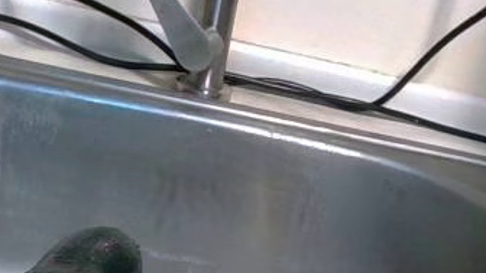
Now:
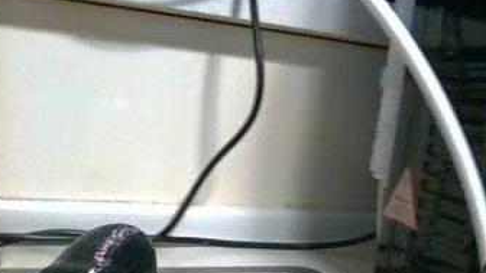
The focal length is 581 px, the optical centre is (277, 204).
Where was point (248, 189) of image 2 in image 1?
[470, 76]
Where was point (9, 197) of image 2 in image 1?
[241, 39]
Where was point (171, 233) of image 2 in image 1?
[385, 104]
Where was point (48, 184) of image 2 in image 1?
[279, 33]
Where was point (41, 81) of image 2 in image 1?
out of view
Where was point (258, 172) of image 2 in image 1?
out of view
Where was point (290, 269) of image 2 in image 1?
out of view
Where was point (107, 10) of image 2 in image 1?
out of view
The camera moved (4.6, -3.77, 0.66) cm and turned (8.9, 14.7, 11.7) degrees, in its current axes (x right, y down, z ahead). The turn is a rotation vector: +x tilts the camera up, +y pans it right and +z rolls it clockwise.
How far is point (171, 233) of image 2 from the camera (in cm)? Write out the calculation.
Same point in image 1: (385, 104)
Lens distortion: small
Without the rotation = (385, 104) rotated by (-8.9, -14.7, -11.7) degrees = (222, 191)
Disparity in x = 222 - 171 = 51 px
Pixels from centre = 222 - 277 = -55 px
Depth = (focal length · move right - pixels from centre · move ahead) / disparity = (581 · 4.6 - (-55) · 0.66) / 51 = (2672.6 - (-36.3)) / 51 = 2708.9 / 51 = 53.1 cm
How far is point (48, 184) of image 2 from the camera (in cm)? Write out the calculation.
Same point in image 1: (279, 33)
Lens distortion: small
Without the rotation = (279, 33) rotated by (-8.9, -14.7, -11.7) degrees = (104, 141)
Disparity in x = 104 - 48 = 56 px
Pixels from centre = 104 - 277 = -173 px
Depth = (focal length · move right - pixels from centre · move ahead) / disparity = (581 · 4.6 - (-173) · 0.66) / 56 = (2672.6 - (-114.18)) / 56 = 2786.78 / 56 = 49.8 cm
